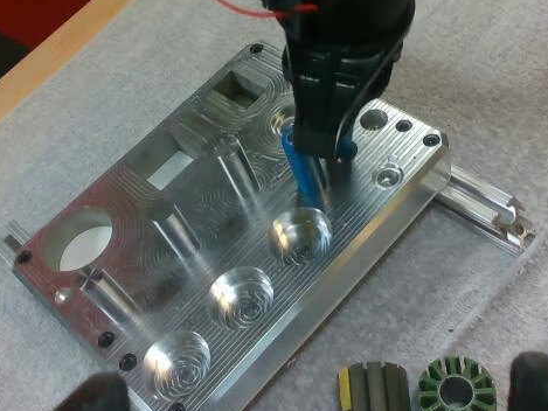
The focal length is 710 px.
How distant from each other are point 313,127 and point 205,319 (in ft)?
0.418

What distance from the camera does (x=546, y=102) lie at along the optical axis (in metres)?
0.490

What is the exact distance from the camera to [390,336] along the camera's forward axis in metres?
0.422

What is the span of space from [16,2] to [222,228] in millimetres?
667

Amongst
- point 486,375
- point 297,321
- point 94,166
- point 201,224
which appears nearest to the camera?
point 486,375

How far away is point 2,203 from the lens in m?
0.564

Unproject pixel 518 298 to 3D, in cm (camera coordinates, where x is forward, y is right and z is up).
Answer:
(41.6, 14.3, -5.4)

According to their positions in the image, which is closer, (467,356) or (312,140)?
(312,140)

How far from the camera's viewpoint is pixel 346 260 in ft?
1.322

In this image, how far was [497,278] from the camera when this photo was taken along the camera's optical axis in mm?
425

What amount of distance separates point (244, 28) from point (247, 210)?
0.766ft

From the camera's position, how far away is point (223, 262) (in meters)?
0.421

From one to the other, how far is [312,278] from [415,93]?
19.5cm

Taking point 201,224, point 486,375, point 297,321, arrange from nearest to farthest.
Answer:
point 486,375 → point 297,321 → point 201,224

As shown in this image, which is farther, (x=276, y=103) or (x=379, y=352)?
(x=276, y=103)

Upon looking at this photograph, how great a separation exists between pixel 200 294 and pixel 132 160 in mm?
120

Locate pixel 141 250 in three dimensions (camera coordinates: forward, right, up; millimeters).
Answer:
(438, -81, -27)

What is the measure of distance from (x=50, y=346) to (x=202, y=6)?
328mm

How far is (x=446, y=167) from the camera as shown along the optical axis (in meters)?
0.439

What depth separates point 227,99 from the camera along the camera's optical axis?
49.1 centimetres

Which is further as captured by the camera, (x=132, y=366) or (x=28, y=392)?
(x=28, y=392)

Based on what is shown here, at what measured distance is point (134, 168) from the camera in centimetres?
48.0

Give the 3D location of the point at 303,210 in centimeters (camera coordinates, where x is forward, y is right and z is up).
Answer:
(42.0, 1.7, -0.3)
